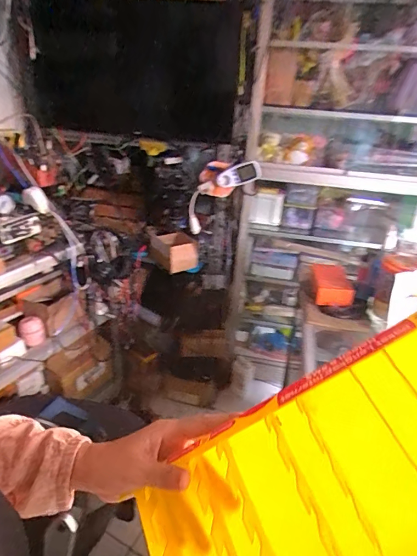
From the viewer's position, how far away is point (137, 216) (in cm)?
179.2

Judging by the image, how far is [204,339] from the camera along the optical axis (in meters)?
1.854

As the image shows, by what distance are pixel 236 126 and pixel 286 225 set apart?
19.70 inches

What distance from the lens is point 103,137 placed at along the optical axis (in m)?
1.607

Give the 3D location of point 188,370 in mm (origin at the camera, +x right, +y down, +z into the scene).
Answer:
(-100, 464, 1927)

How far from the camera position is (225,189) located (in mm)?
1534

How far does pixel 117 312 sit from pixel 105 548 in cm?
85.4

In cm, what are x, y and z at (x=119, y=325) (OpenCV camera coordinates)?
(-41.9, 22.5, 182.9)

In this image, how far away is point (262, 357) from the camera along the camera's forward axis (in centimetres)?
215.9

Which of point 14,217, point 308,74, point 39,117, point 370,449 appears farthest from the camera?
point 308,74

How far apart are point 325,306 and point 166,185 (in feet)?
2.725

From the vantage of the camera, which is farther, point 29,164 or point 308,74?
point 308,74

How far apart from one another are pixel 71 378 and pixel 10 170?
86.4 centimetres

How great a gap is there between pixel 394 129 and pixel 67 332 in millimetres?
1707

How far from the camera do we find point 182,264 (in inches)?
64.18

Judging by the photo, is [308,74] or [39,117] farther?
[308,74]

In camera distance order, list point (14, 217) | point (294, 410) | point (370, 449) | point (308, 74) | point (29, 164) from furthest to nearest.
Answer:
point (308, 74), point (29, 164), point (14, 217), point (294, 410), point (370, 449)

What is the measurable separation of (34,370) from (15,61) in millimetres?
1193

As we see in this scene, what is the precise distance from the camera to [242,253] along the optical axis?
1.903m

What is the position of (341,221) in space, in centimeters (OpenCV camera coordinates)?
(66.7, -28.2, 193.6)

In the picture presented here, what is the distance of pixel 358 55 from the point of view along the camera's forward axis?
151.4 centimetres

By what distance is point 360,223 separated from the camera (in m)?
1.936

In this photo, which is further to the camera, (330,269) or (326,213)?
(326,213)
